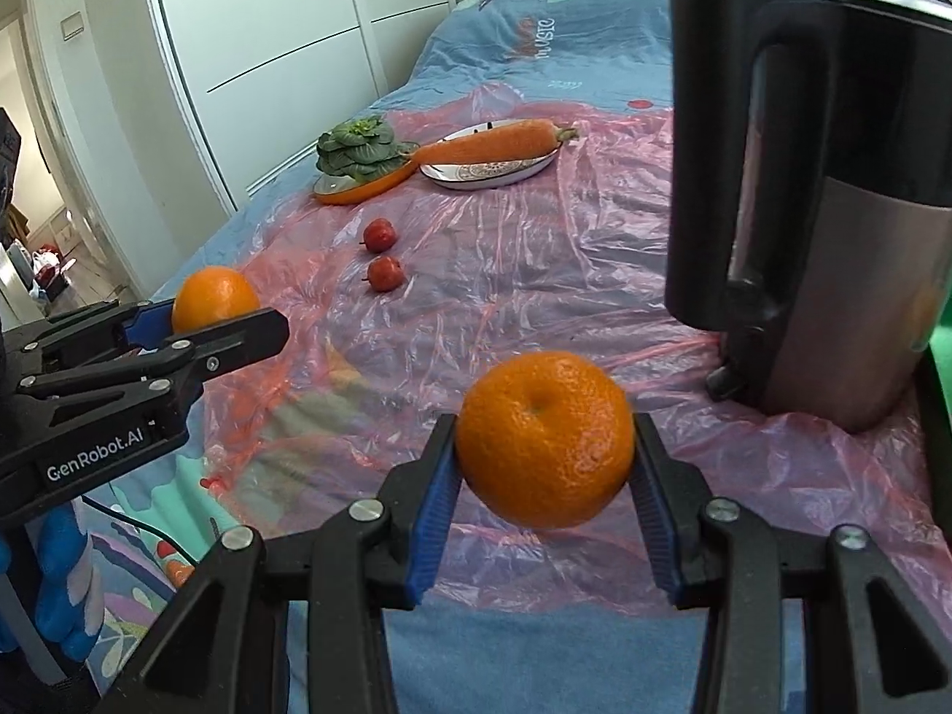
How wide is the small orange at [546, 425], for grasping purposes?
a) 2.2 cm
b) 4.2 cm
b
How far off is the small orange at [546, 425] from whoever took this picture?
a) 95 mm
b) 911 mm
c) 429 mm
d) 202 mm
a
